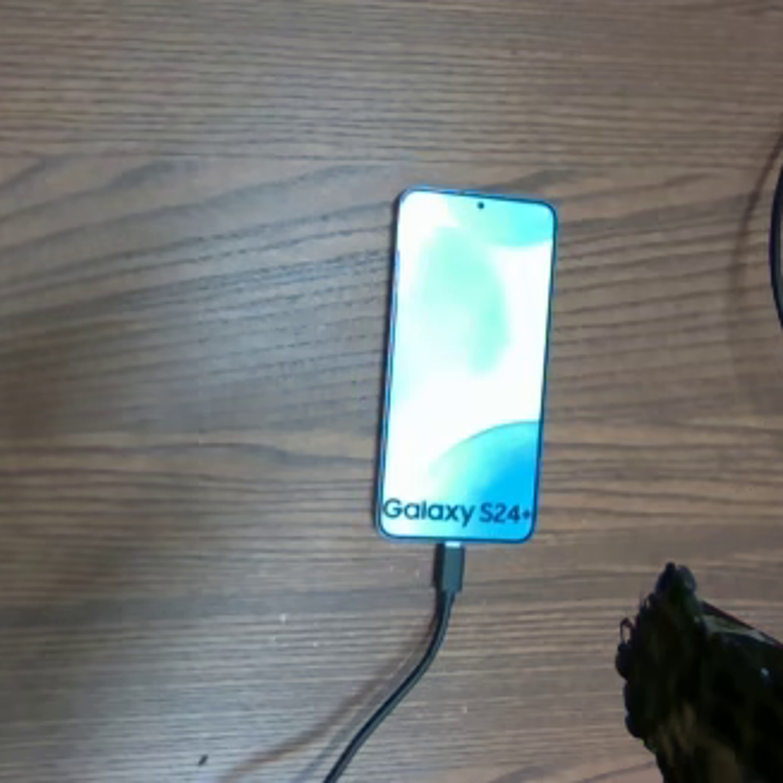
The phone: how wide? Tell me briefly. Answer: The real width of the phone is roughly 7.4 centimetres.
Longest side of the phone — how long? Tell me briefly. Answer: Measured end to end, the phone is approximately 15.6 centimetres.
